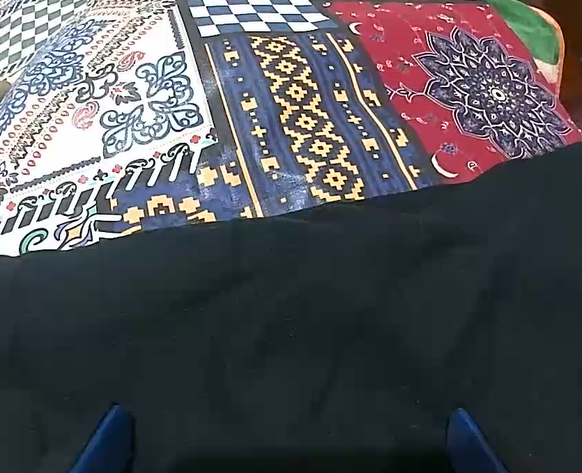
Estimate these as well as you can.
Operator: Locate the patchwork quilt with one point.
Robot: [162, 74]
